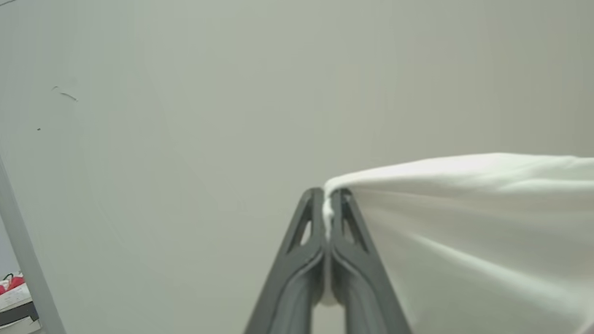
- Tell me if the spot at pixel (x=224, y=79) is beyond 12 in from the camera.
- Yes
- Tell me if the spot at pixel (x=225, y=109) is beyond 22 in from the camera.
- No
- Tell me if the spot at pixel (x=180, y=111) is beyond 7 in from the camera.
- Yes
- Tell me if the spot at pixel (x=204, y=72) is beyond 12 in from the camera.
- Yes
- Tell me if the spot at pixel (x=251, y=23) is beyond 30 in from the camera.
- No
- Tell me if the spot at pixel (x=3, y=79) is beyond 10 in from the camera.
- Yes
